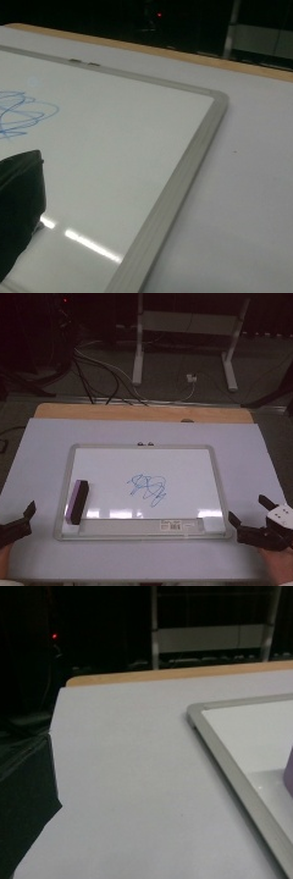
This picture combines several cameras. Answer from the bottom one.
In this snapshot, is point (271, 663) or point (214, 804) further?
point (271, 663)

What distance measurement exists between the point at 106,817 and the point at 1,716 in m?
1.330

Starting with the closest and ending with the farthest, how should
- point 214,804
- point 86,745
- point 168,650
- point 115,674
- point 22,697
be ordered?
point 214,804, point 86,745, point 115,674, point 22,697, point 168,650

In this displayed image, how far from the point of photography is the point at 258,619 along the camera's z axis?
1.877 meters

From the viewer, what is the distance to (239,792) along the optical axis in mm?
229

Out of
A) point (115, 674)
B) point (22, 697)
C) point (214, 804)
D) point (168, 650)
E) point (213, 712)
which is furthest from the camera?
point (168, 650)

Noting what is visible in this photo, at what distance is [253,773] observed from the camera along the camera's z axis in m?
0.253

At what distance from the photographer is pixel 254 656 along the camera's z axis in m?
1.956

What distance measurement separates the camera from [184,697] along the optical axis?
403 millimetres

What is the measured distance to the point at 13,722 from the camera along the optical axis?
1.418 m

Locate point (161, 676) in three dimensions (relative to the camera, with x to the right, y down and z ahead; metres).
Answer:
(0.029, -0.105, 0.528)

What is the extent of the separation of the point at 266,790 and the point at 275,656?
8.544 ft

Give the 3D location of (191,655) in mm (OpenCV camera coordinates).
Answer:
(319, -545, 1977)

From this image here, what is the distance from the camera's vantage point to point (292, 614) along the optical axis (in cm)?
229.0

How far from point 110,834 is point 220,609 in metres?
1.981

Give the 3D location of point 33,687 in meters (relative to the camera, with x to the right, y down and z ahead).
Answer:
(-0.540, -0.214, 1.392)

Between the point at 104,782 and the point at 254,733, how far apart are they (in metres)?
0.172

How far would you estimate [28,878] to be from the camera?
0.190 metres

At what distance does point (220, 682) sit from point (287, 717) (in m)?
0.140

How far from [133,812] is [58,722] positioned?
18.0 cm

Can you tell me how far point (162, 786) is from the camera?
255mm

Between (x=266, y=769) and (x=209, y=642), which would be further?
(x=209, y=642)

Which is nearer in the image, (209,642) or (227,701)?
(227,701)
